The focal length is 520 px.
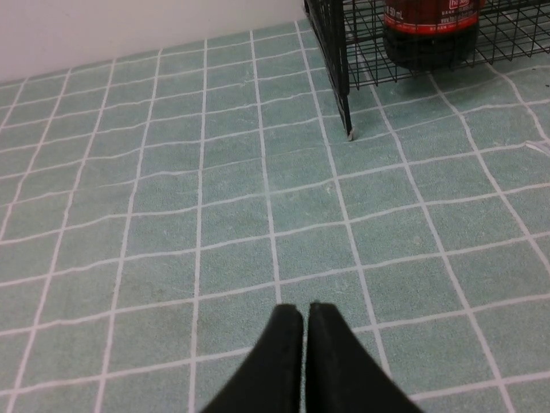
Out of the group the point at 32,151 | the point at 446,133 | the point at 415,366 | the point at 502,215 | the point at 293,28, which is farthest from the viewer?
the point at 293,28

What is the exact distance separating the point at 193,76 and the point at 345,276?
0.963 ft

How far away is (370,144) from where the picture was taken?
0.375 metres

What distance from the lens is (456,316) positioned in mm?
260

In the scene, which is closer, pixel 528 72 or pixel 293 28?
pixel 528 72

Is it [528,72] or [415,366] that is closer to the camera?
[415,366]

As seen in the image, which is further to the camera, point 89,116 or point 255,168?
point 89,116

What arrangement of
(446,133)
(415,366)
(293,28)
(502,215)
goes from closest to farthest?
1. (415,366)
2. (502,215)
3. (446,133)
4. (293,28)

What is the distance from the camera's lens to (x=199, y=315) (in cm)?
29.0

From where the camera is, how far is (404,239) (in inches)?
11.93

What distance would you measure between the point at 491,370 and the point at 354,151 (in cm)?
18.2

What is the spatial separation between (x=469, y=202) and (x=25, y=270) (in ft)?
0.936

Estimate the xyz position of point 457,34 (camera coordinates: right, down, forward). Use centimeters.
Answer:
(11.8, -11.1, 33.4)

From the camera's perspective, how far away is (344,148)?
14.84 inches

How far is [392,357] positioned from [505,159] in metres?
0.166

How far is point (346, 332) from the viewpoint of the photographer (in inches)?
3.87

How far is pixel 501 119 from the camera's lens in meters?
0.369

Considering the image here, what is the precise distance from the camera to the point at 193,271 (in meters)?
0.315

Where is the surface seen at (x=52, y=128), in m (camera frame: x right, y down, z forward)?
(-0.199, -0.069, 0.473)

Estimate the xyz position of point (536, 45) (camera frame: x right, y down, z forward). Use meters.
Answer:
(0.220, -0.136, 0.432)

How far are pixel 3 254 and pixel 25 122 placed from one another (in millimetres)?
179

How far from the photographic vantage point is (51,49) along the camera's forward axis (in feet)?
1.816

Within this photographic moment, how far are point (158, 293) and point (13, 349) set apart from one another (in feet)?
0.274
